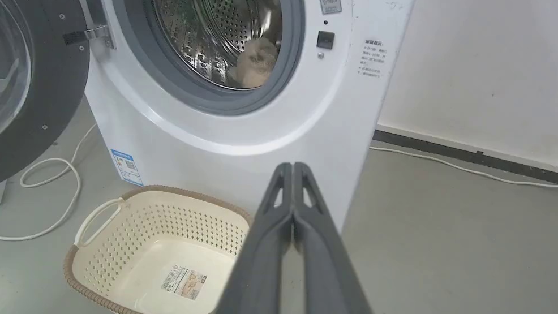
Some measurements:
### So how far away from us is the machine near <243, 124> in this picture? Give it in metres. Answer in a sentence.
From the lens, the machine near <243, 124> is about 0.523 metres away.

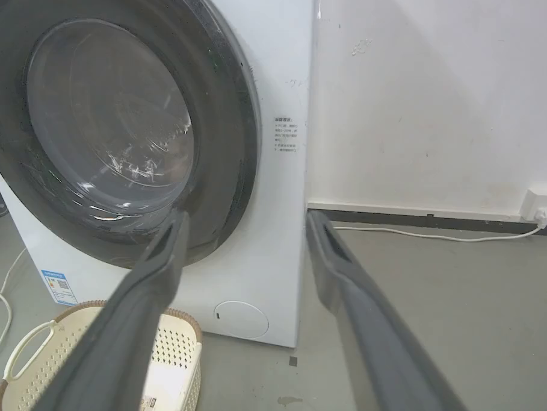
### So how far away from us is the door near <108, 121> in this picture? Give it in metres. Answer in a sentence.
From the lens, the door near <108, 121> is about 0.465 metres away.

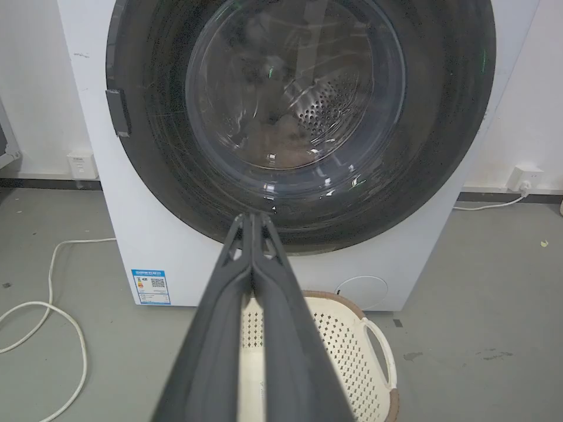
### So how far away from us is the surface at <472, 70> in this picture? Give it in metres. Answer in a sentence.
From the lens, the surface at <472, 70> is about 0.352 metres away.

